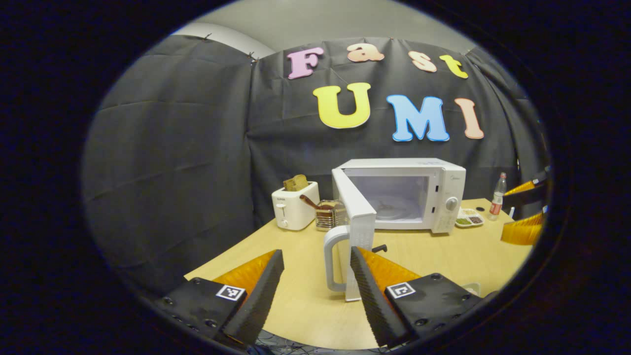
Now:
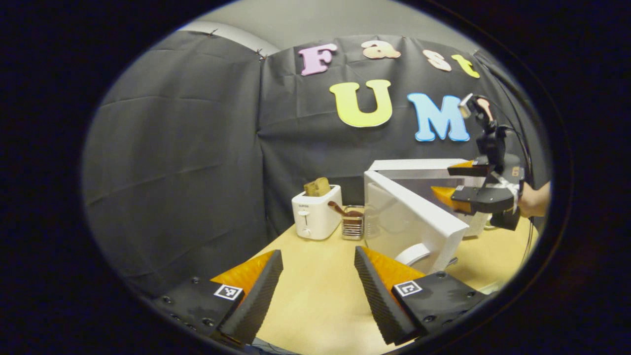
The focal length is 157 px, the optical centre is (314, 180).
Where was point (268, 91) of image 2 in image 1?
[257, 94]
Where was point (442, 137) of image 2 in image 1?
[420, 137]
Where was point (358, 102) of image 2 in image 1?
[338, 104]
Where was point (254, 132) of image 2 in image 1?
[243, 133]
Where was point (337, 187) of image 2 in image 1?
[314, 183]
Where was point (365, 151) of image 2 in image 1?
[344, 150]
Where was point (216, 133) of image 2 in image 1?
[208, 135]
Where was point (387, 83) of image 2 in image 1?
[367, 85]
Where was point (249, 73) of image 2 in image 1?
[241, 77]
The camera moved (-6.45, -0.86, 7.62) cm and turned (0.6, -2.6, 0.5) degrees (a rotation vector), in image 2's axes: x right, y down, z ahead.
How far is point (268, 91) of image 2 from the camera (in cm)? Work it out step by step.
Same point in image 1: (257, 94)
Lens distortion: too large to triangulate
Estimated depth: about 88.4 cm
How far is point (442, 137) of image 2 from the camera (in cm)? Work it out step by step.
Same point in image 1: (420, 137)
Lens distortion: too large to triangulate
Estimated depth: about 63.3 cm
